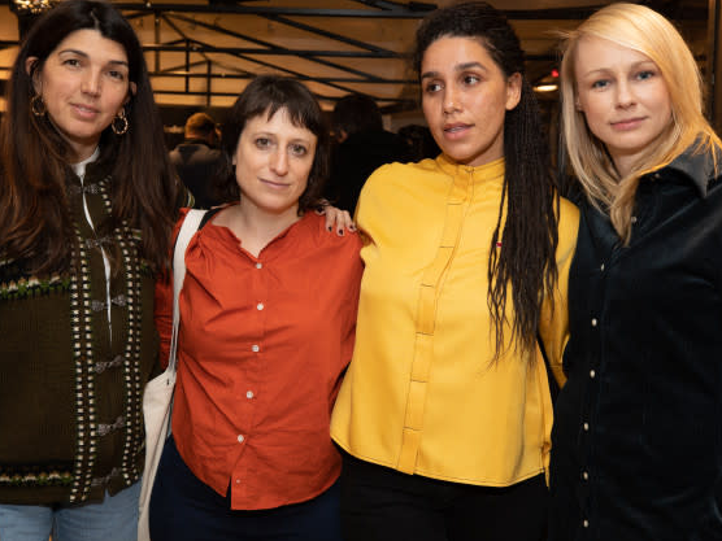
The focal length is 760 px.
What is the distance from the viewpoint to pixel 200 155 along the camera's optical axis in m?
3.91

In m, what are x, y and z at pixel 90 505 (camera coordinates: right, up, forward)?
(-0.58, -0.51, 1.63)

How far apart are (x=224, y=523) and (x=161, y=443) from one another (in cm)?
25

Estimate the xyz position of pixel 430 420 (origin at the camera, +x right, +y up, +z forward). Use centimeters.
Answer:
(15, -32, 164)

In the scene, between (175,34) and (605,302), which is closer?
(605,302)

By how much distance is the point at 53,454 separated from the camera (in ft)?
5.07

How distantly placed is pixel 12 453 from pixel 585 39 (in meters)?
1.44

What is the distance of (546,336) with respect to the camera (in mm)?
1771

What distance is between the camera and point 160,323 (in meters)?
1.86

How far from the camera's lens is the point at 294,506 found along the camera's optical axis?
1.73 m

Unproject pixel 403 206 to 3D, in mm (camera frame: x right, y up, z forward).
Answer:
(100, 151, 1826)

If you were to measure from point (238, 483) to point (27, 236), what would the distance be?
684mm

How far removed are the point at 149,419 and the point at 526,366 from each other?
868 mm

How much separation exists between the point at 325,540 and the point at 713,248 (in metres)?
1.04

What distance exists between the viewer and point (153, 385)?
1774 mm

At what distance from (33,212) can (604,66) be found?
3.86ft

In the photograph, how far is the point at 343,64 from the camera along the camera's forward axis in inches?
396

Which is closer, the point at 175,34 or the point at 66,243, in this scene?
the point at 66,243

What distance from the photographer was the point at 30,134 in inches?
62.6

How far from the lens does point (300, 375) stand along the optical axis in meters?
1.72
